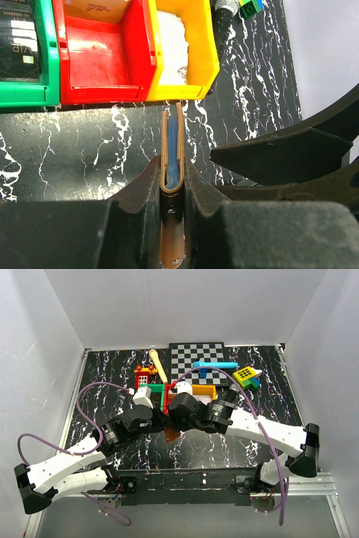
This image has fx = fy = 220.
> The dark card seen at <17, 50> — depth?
10.4 in
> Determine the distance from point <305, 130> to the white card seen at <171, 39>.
12.3 in
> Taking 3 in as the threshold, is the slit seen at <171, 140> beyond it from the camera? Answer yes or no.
yes
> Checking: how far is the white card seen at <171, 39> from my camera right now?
15.1 in
